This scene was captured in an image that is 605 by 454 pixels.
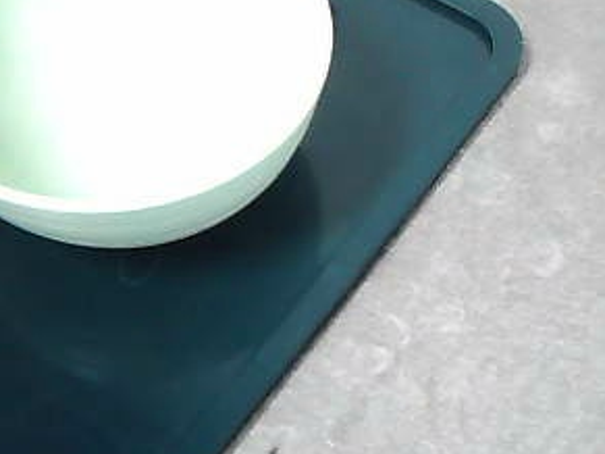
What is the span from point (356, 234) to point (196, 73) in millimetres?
84

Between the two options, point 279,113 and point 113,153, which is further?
point 113,153

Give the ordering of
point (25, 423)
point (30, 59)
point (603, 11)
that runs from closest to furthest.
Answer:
point (25, 423) → point (30, 59) → point (603, 11)

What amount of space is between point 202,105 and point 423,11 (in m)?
0.103

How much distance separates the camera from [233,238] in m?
0.325

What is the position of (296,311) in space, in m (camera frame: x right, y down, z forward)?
(-0.002, 0.027, 0.305)

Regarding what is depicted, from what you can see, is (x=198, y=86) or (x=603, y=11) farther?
(x=603, y=11)

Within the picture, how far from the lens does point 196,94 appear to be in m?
0.344

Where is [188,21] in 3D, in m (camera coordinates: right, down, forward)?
(-0.040, -0.072, 0.345)

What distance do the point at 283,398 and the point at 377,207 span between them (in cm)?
7.6

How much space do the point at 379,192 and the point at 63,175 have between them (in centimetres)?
10.9

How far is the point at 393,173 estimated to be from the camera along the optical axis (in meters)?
0.340

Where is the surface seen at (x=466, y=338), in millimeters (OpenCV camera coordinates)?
(54, 37, 307)

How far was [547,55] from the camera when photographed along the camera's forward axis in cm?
37.6

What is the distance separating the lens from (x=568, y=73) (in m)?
0.371

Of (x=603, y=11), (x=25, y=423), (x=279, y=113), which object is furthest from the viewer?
(x=603, y=11)

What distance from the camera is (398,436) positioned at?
0.288 m

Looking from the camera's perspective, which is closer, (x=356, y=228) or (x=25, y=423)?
(x=25, y=423)

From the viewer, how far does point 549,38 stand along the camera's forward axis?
381 mm

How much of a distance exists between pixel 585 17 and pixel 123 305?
0.219 metres

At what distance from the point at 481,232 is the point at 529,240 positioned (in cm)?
1.7

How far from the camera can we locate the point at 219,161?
333mm

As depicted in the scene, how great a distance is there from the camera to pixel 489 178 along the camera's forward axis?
0.343 metres
